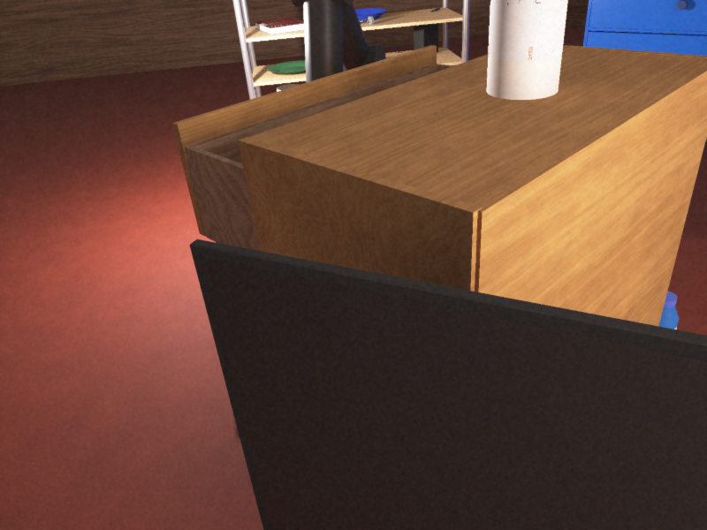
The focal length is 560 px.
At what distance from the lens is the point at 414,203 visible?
413mm

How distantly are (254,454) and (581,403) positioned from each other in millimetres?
284

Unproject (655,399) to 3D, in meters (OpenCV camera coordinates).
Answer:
(0.149, 0.067, 0.279)

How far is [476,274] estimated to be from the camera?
405 millimetres

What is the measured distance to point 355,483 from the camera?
1.413 feet

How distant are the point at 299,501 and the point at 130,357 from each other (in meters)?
0.70

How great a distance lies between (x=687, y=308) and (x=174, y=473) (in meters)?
0.95

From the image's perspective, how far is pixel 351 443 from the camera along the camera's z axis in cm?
40.8

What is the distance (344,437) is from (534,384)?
0.16 meters

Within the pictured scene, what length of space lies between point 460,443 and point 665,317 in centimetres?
69.1

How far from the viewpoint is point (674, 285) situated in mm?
1135

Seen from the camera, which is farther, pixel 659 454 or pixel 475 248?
pixel 475 248

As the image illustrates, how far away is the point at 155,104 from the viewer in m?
2.73

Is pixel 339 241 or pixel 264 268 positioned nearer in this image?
pixel 264 268

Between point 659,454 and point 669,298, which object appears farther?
point 669,298

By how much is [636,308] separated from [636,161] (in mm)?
264

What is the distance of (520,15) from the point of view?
0.55 m

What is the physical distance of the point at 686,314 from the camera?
1.06 m

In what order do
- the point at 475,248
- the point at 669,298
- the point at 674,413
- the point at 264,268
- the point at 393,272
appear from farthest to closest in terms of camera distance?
1. the point at 669,298
2. the point at 393,272
3. the point at 475,248
4. the point at 264,268
5. the point at 674,413

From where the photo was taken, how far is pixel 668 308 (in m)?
0.90

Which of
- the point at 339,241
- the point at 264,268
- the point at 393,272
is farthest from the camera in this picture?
the point at 339,241

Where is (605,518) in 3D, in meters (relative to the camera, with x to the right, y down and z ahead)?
(0.149, 0.150, 0.334)

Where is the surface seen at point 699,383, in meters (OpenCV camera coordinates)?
(0.162, 0.056, 0.265)
